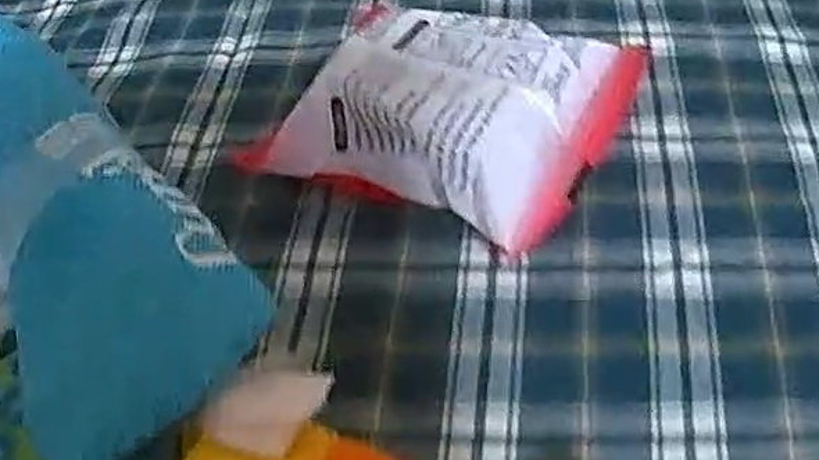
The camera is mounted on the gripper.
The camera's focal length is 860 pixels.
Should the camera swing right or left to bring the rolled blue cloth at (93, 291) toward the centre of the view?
left
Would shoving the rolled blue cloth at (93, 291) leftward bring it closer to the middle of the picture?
no
